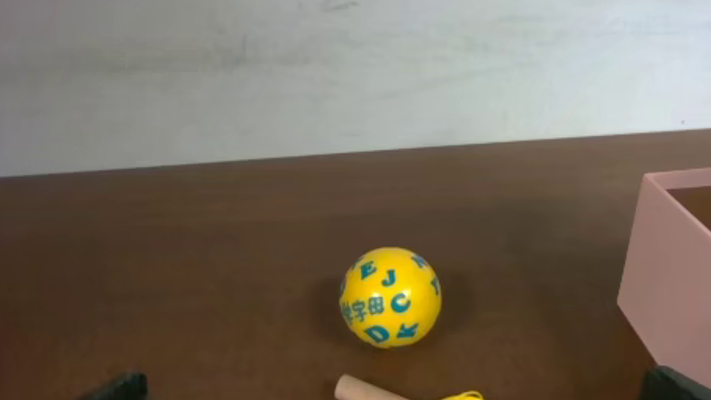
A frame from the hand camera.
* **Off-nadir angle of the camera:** 62 degrees
